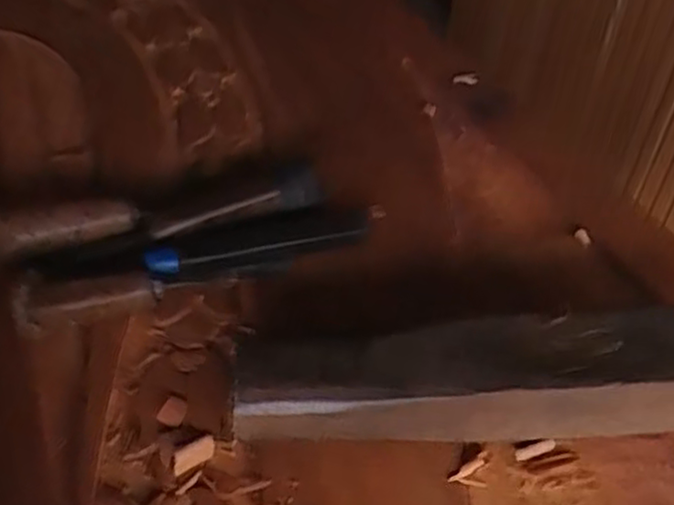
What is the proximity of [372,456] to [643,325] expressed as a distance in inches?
6.25

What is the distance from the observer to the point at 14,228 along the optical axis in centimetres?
48.6

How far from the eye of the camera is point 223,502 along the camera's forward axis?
374mm

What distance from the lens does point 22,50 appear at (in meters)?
0.703

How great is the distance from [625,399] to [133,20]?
583 millimetres

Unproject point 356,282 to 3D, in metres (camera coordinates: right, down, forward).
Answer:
(0.013, 0.020, 0.486)

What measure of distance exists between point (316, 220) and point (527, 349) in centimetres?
17.6

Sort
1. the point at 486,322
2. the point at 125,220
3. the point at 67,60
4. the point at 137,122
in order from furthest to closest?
1. the point at 67,60
2. the point at 137,122
3. the point at 125,220
4. the point at 486,322

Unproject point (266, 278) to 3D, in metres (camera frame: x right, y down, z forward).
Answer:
(-0.046, 0.017, 0.479)

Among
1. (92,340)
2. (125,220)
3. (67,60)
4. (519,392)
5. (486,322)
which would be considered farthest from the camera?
(67,60)

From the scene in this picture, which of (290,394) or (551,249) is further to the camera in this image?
(551,249)

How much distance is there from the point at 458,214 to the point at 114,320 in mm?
245

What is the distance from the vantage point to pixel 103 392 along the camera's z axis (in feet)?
1.436

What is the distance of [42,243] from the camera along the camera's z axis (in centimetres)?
48.9

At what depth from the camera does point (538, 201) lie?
0.512m

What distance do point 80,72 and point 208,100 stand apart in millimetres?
141

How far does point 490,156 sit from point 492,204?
0.060 metres

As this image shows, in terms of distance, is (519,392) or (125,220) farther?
(125,220)

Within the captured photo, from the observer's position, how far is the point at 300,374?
14.65 inches

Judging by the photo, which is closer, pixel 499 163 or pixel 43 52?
pixel 499 163

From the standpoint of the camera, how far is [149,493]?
38.4cm

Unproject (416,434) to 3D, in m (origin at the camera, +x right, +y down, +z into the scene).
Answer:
(0.041, 0.094, 0.374)

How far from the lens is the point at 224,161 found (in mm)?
569
